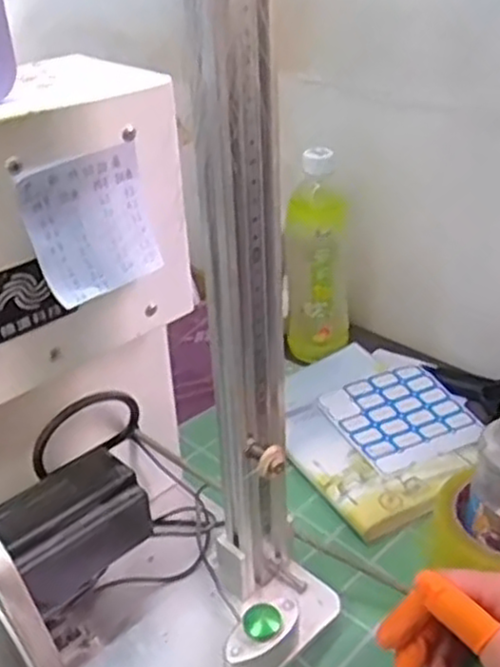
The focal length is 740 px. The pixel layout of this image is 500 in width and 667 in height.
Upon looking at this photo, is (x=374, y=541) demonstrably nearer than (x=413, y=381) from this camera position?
Yes

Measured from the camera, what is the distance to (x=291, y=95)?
740 mm

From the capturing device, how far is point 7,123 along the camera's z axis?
0.364 m

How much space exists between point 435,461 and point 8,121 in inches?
16.54

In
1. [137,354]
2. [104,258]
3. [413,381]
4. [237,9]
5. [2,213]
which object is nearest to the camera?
[237,9]

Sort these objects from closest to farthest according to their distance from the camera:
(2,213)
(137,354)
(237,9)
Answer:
1. (237,9)
2. (2,213)
3. (137,354)

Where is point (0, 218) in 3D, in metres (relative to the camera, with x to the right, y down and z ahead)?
(-0.124, -0.057, 0.374)

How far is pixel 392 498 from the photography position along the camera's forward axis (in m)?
0.580

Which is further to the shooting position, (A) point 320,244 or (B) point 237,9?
(A) point 320,244

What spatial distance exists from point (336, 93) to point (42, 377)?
436mm

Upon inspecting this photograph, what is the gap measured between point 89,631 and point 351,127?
0.508m

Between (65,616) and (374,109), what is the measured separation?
51.3cm

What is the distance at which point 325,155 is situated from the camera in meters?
0.688

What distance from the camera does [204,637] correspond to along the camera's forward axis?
482mm

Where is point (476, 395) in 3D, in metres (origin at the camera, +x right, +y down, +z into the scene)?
(0.211, 0.057, 0.686)

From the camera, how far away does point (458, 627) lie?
413 mm

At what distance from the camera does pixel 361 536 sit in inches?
22.22

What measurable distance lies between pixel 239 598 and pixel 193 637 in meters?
0.040

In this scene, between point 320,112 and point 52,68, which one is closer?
point 52,68

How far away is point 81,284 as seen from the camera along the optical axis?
408 mm

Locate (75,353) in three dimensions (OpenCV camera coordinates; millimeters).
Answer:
(-102, 12, 440)

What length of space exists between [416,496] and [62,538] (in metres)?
0.279

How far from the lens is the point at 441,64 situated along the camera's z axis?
643mm
